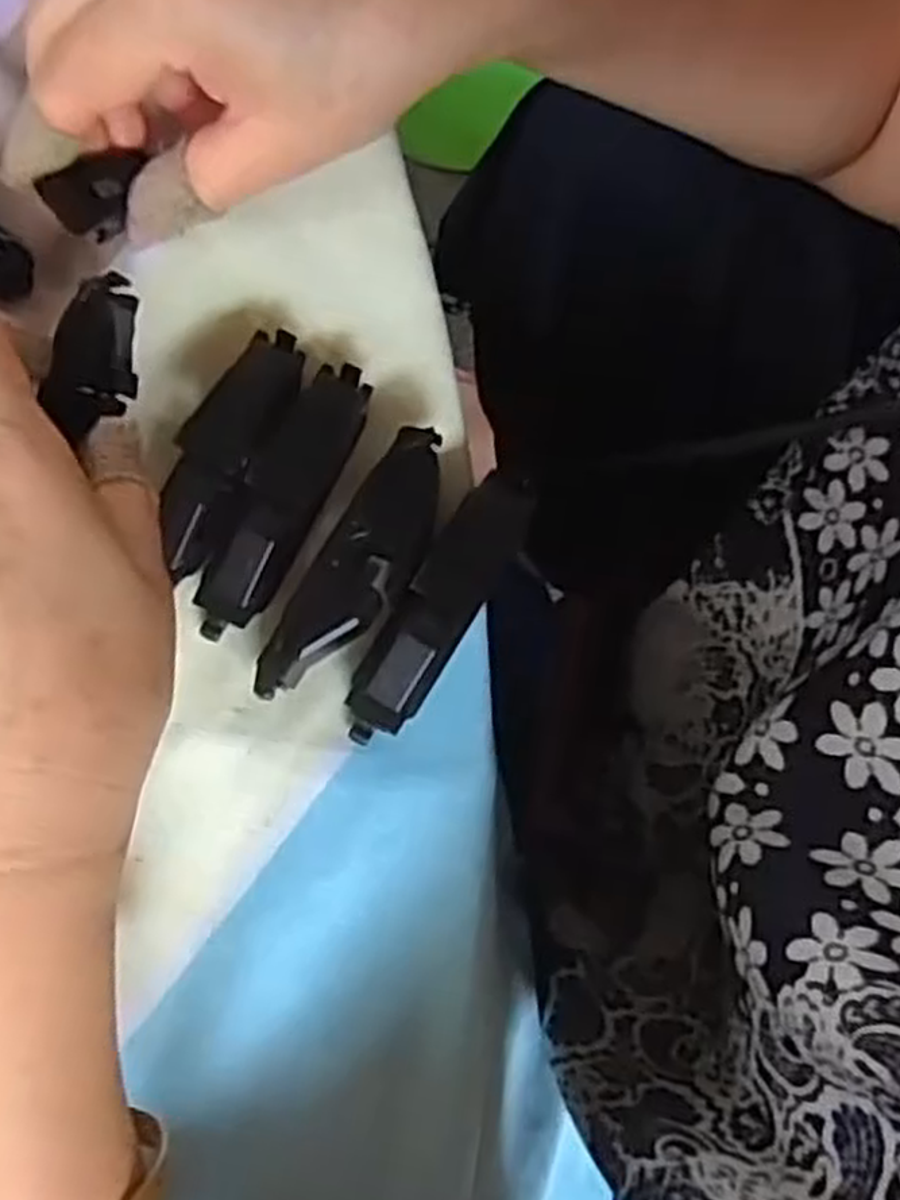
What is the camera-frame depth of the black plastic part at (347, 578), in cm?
27.3
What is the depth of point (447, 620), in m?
0.264
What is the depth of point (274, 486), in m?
0.271
